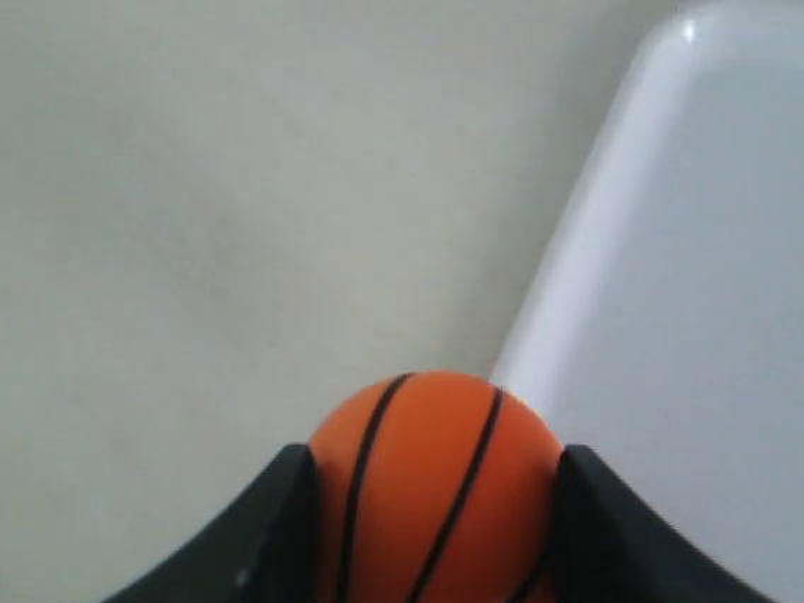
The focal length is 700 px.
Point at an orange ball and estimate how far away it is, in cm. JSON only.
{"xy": [436, 463], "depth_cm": 10.5}
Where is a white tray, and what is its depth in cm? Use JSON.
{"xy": [704, 333], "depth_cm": 20.6}
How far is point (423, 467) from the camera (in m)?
0.104
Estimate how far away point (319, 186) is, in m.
0.275
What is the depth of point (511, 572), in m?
0.079
